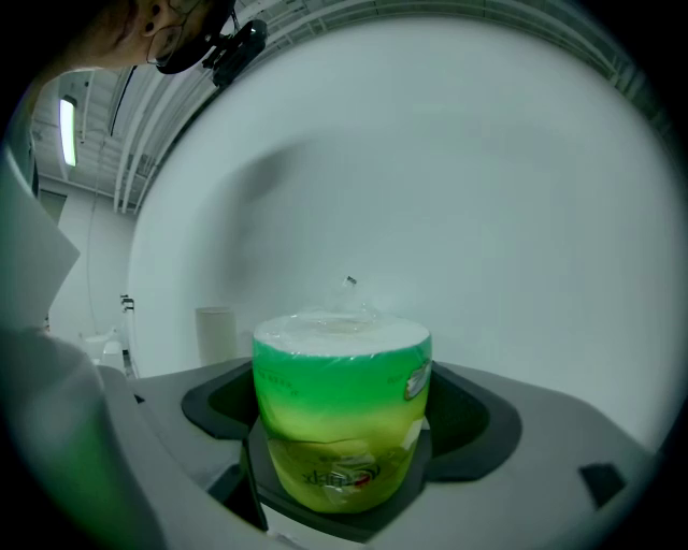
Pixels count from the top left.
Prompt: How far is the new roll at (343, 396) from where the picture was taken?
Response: around 5.0 cm

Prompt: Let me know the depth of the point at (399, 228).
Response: around 13.2 cm

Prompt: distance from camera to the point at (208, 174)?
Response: around 24.1 cm

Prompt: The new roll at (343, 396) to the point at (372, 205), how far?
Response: around 14.4 cm

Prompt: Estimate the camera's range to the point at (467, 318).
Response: around 10.8 cm

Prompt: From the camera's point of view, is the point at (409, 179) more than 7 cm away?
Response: yes

